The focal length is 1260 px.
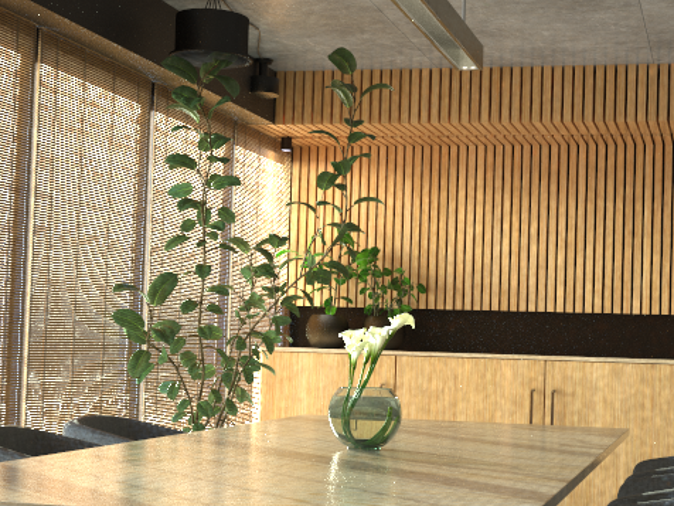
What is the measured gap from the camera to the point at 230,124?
9.97 metres

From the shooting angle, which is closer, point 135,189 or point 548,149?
point 135,189

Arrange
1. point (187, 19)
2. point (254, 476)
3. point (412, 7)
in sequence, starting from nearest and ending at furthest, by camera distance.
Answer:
point (254, 476) → point (412, 7) → point (187, 19)

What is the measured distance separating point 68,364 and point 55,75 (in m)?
1.70

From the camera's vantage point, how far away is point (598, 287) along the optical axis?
1045 cm

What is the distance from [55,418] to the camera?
7.46 meters

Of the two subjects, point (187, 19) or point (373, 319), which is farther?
point (373, 319)

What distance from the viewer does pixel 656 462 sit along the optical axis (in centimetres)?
578

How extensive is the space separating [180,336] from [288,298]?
32.1 inches

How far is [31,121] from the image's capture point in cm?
719

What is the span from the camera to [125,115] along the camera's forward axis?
8.27 meters

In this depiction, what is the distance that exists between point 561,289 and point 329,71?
2.67 metres

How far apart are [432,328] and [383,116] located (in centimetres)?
212

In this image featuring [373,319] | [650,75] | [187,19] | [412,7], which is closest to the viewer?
[412,7]

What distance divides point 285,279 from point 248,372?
2.63 m

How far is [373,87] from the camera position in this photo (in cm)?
843

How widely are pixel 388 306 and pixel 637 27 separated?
12.0ft

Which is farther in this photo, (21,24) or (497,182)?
(497,182)

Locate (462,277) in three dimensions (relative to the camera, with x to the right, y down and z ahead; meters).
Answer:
(1.08, 0.21, 10.80)

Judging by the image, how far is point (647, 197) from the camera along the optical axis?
1039 centimetres

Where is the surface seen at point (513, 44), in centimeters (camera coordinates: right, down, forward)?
(126, -149, 895)

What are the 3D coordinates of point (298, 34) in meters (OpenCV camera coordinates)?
(-0.27, -1.54, 8.97)

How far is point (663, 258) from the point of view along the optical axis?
33.8 feet
